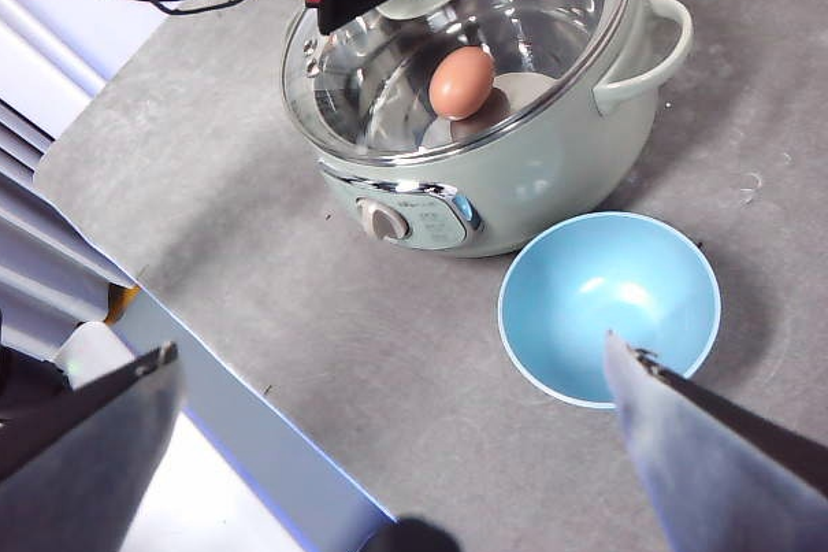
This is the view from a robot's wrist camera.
Before grasping the blue bowl at (x=609, y=306), does the gripper need to go left? Answer in JSON.
Answer:
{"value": false}
How far must the end effector move forward until its tips are level with the blue bowl at (x=609, y=306) (cm)? Roughly is fine. Answer in JSON.
Answer:
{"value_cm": 24}
